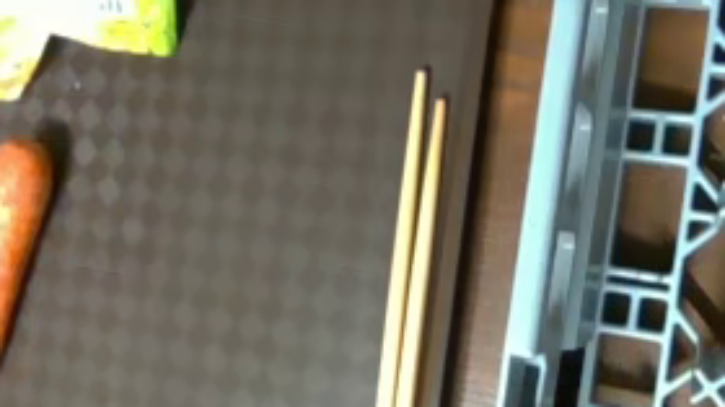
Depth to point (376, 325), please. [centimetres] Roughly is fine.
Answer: about 36 centimetres
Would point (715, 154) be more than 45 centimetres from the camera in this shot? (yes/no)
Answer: no
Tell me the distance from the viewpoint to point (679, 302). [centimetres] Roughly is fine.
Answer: about 31 centimetres
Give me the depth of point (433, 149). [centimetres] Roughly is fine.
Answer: about 35 centimetres
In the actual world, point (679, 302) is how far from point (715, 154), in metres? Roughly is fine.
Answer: about 0.06 metres
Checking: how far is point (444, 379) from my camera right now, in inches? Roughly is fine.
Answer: about 14 inches
